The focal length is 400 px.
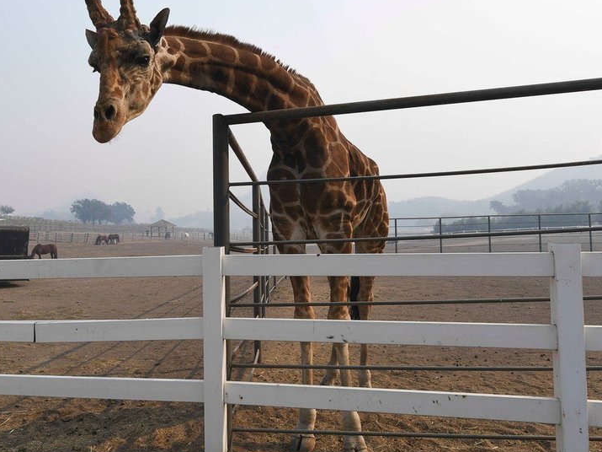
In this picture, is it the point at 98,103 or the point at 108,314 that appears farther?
the point at 108,314

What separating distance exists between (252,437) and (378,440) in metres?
0.90

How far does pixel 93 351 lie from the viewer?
17.9ft

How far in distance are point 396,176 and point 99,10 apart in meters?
2.06

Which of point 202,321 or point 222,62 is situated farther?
point 222,62

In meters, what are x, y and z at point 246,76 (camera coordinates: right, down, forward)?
(-0.40, -1.07, 2.89)

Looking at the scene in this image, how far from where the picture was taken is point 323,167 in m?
3.03

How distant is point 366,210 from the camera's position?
4021mm

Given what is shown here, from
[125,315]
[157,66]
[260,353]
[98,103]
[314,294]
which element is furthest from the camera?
[314,294]

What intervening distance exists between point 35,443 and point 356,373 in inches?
111

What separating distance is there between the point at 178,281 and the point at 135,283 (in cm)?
171

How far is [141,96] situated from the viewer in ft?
7.49

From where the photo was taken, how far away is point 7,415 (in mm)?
3291

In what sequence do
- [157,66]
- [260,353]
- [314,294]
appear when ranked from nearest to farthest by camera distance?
1. [157,66]
2. [260,353]
3. [314,294]

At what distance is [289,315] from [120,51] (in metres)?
6.90

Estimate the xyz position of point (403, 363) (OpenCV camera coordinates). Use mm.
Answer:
(1188, 1609, 4796)

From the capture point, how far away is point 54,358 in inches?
197

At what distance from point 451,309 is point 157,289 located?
8.87 m

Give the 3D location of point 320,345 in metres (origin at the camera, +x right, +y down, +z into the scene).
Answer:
(0.26, 1.67, 5.67)

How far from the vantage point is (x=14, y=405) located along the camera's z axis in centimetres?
353

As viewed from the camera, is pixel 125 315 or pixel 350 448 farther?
pixel 125 315

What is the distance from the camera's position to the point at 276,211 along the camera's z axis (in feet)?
10.6

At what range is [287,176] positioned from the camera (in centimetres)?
313
